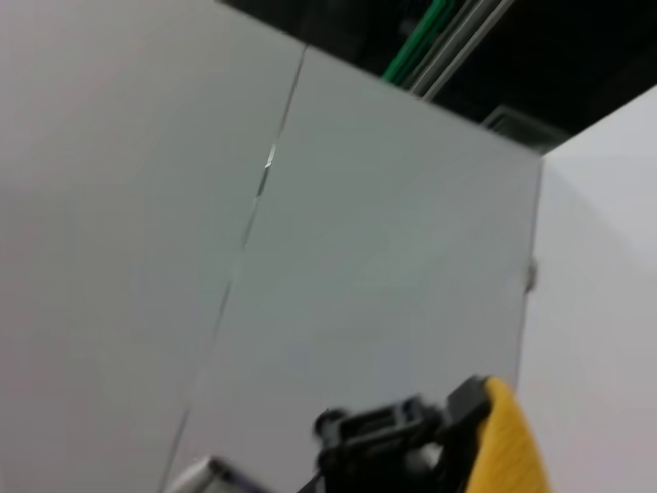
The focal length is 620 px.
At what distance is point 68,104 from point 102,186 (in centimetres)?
10.4

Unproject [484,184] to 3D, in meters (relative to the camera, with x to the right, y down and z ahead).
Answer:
(0.213, -0.092, 0.893)

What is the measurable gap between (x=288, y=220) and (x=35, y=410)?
13.22 inches

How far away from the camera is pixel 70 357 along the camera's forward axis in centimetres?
62.4

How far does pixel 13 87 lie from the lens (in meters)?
0.69

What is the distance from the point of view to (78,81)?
715 millimetres

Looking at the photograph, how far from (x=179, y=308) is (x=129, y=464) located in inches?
6.38

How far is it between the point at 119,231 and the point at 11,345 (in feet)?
0.51

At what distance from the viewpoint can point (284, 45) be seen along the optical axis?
833mm

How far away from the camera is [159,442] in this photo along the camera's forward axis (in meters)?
0.63

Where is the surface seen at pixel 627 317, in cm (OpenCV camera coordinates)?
(32.2, 7.6, 69.1)

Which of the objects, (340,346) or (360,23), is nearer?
(340,346)

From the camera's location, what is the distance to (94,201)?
0.68 meters

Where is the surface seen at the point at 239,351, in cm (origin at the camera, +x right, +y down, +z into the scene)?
(-10.5, 11.4, 68.5)

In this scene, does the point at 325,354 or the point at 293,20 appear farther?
the point at 293,20

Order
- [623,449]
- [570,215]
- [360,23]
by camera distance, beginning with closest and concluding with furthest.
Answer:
[623,449] < [570,215] < [360,23]

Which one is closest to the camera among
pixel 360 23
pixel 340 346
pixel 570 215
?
pixel 340 346

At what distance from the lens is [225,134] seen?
760 millimetres

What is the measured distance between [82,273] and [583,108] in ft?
8.77

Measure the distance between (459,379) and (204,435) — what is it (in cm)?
31.9

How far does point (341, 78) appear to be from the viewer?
85.2cm

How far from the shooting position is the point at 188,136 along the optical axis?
742mm

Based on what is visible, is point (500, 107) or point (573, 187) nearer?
point (573, 187)
